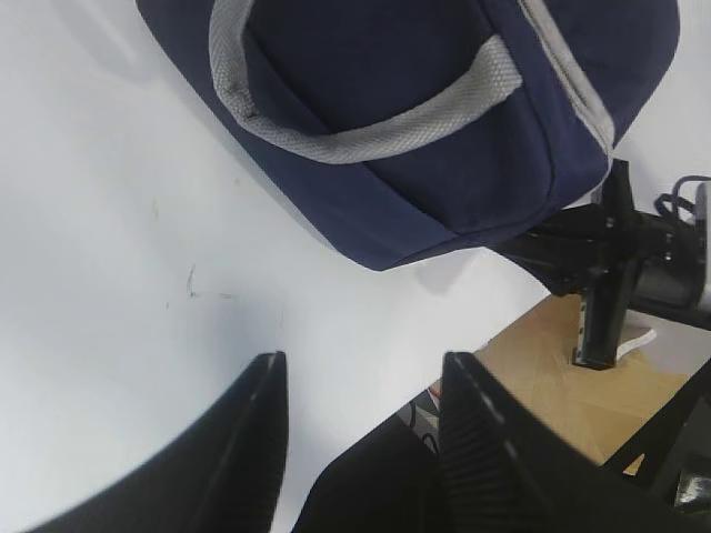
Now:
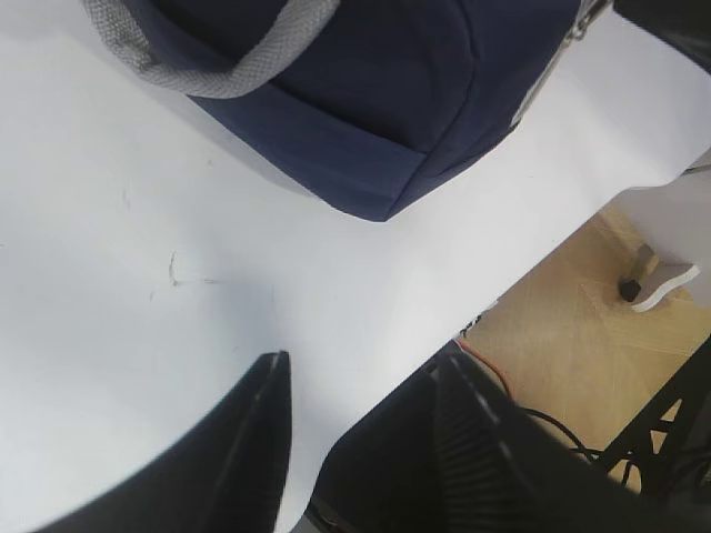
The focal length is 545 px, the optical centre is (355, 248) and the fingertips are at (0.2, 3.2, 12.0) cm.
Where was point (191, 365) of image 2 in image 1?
[198, 375]
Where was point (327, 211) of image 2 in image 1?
[332, 253]
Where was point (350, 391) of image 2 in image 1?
[341, 415]
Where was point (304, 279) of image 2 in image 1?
[310, 304]
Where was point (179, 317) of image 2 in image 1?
[192, 327]
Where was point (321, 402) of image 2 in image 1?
[316, 421]
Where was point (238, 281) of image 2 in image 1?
[250, 299]
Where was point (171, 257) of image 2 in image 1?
[191, 269]
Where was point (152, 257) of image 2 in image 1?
[172, 268]
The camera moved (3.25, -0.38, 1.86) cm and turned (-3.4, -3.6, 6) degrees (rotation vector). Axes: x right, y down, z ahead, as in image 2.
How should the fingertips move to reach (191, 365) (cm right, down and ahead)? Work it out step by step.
Same point in image 1: (198, 375)
Lens distortion: small
Corrected for the turn = (198, 375) rotated by (3.4, 3.6, -6) degrees = (248, 353)
Shift in x = 248 − 191 = 57 px
Pixels from centre = 248 − 355 = -107 px
Depth = (focal length × move right − pixels from centre × move ahead) ÷ shift = (545 × 3.25 − (-107) × 1.86) ÷ 57 = (1771.25 − (-199.02)) ÷ 57 = 1970.27 ÷ 57 = 34.6 cm
Right of the camera = (x − centre x) × depth ÷ focal length = (191 − 355) × 34.6 ÷ 545 = -10.4 cm
Down from the camera = (y − centre y) × depth ÷ focal length = (365 − 248) × 34.6 ÷ 545 = 7.4 cm
From the fingertips = (right, down, depth) − fingertips = (-10.4, 7.4, 34.6) − (0.2, 3.2, 12.0) = (-10.6, 4.2, 22.6) cm
Between the fingers? no
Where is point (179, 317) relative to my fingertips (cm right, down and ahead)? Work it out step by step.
Same point in image 1: (192, 327)
Lens distortion: small
Corrected for the turn = (192, 327) rotated by (3.4, 3.6, -6) degrees = (237, 308)
Shift in x = 237 − 179 = 58 px
Pixels from centre = 237 − 355 = -118 px
Depth = (focal length × move right − pixels from centre × move ahead) ÷ shift = (545 × 3.25 − (-118) × 1.86) ÷ 58 = (1771.25 − (-219.48)) ÷ 58 = 1990.73 ÷ 58 = 34.3 cm
Right of the camera = (x − centre x) × depth ÷ focal length = (179 − 355) × 34.3 ÷ 545 = -11.1 cm
Down from the camera = (y − centre y) × depth ÷ focal length = (317 − 248) × 34.3 ÷ 545 = 4.3 cm
From the fingertips = (right, down, depth) − fingertips = (-11.1, 4.3, 34.3) − (0.2, 3.2, 12.0) = (-11.3, 1.1, 22.3) cm
Between the fingers? no
